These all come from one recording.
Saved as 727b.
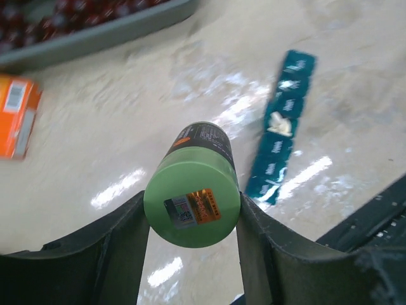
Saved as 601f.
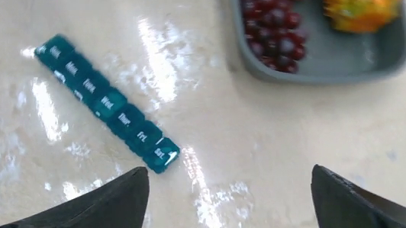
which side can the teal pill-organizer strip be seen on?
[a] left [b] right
a
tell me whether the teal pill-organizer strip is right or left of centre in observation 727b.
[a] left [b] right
b
